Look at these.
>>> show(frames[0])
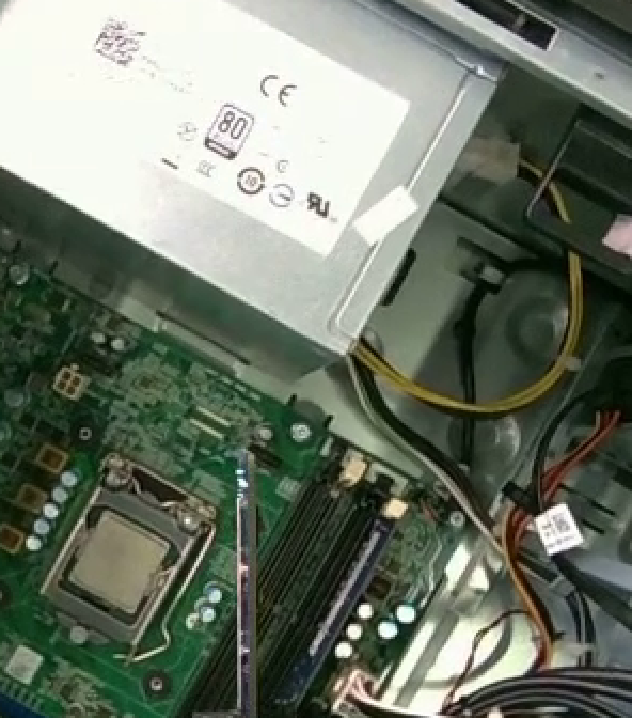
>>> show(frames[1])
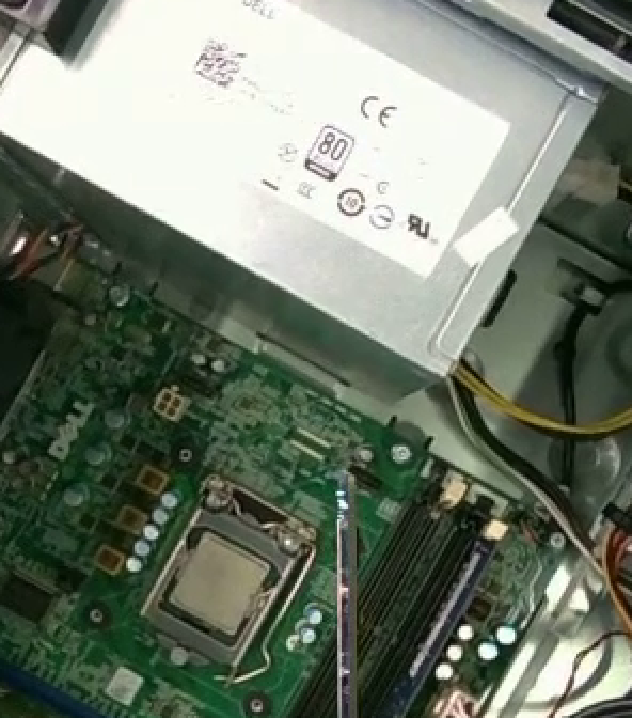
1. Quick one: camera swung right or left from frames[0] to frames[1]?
left
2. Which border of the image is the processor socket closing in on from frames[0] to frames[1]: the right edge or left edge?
right edge
